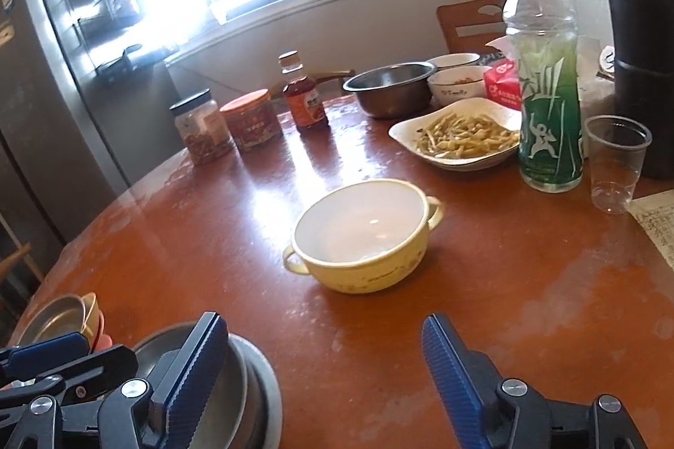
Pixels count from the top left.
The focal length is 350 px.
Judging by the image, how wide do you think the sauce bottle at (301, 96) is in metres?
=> About 0.060 m.
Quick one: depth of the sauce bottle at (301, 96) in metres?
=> About 0.573 m.
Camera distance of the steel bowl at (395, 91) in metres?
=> About 0.513 m.
